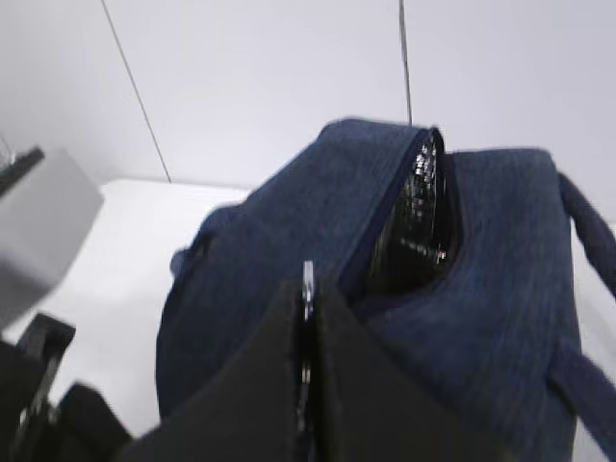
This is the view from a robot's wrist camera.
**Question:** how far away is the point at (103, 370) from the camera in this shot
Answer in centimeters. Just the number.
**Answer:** 42.1

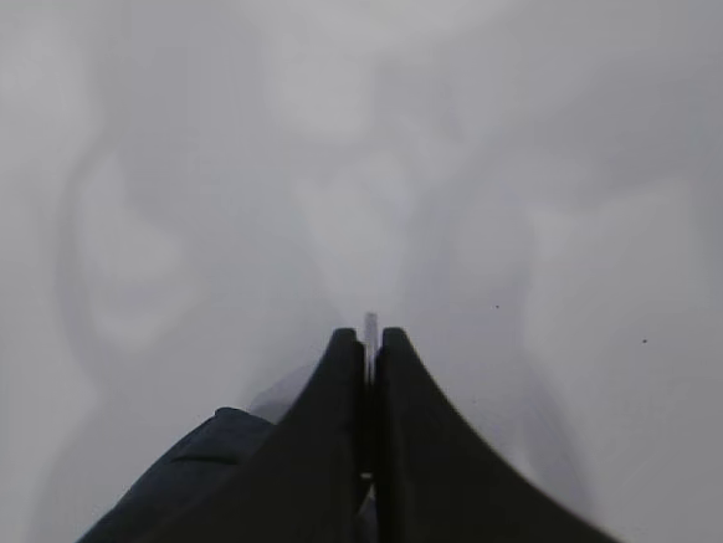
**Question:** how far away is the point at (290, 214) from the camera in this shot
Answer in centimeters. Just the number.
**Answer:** 27.8

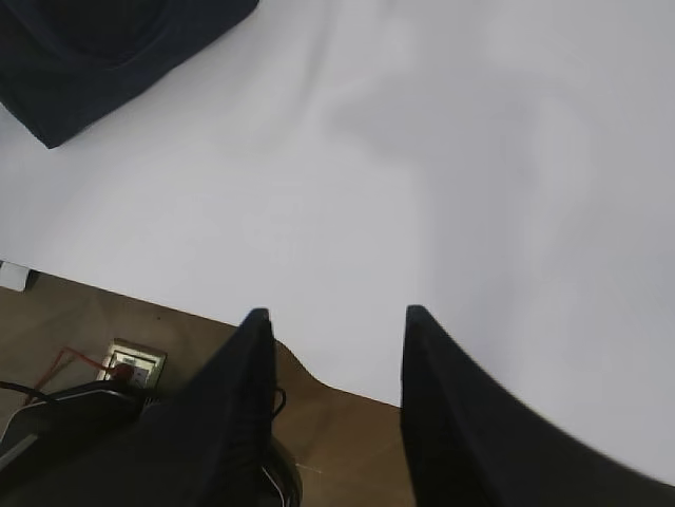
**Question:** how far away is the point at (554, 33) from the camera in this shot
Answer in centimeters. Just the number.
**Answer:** 50.5

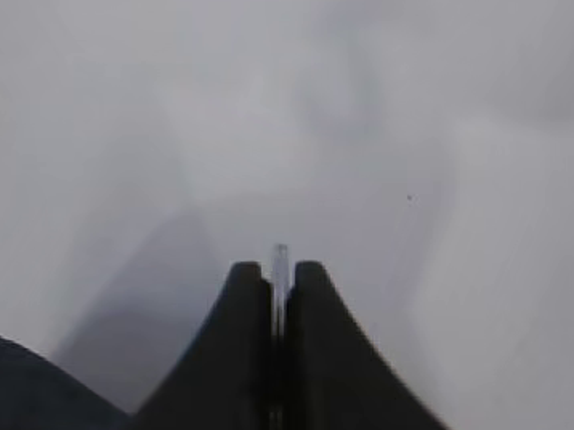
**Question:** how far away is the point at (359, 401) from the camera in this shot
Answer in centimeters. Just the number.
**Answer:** 8.2

